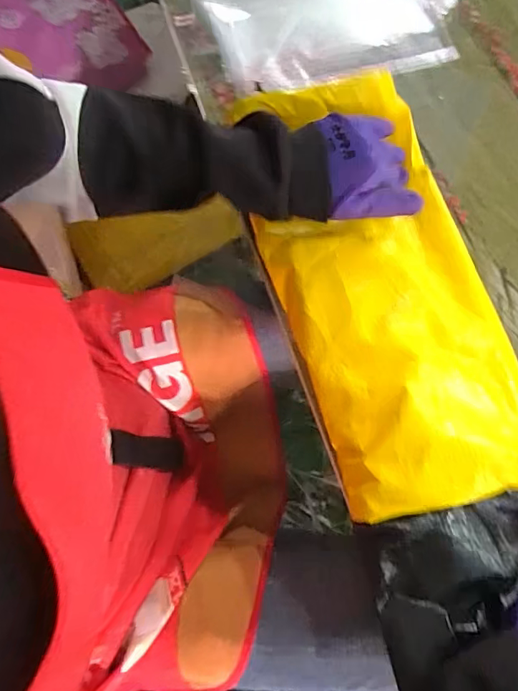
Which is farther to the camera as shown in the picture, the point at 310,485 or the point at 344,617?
the point at 310,485

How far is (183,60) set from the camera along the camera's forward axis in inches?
20.21

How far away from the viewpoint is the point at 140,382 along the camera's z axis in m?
0.495

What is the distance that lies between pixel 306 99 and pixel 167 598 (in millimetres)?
474

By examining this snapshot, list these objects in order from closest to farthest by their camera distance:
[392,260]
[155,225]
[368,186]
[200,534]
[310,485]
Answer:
[368,186]
[392,260]
[200,534]
[310,485]
[155,225]

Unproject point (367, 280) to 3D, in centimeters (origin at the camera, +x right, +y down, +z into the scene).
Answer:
(9.7, -5.9, 37.9)

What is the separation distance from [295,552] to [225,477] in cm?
14.9

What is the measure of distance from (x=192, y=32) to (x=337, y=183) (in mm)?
353

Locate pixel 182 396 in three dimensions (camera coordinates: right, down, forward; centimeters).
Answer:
(-7.4, 4.8, 50.5)

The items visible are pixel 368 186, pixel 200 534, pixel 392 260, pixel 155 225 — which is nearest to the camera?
pixel 368 186

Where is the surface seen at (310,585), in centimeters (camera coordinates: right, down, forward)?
(5.2, 21.3, 43.7)

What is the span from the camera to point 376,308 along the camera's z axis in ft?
1.205

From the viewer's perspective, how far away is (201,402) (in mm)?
520

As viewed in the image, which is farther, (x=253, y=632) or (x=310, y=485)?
(x=310, y=485)

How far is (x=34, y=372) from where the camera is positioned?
10.99 inches

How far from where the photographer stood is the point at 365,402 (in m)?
0.349

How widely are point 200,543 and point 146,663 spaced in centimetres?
10.1

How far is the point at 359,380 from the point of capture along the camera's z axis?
35.3 cm

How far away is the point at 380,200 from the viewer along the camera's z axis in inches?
14.05

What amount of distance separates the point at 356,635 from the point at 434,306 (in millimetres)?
285

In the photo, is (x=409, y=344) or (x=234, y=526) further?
(x=234, y=526)

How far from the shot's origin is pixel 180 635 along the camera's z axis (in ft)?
1.490

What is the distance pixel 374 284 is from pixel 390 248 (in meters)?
0.044
